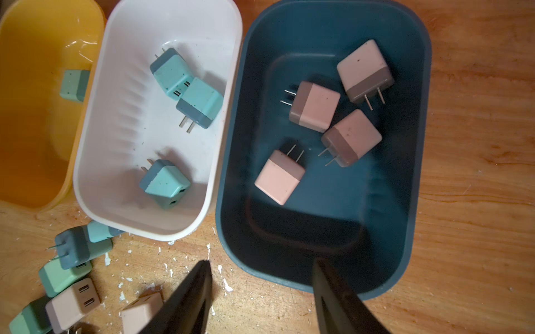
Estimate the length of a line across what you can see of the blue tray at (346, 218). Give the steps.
Actual span ≈ 16.5 cm
Edge pixels: (228, 132), (421, 155)
Span in pixels = sqrt((421 - 228)^2 + (155 - 132)^2) = 194 px
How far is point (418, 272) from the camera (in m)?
0.201
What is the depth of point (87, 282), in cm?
25.8
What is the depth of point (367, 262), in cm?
18.0
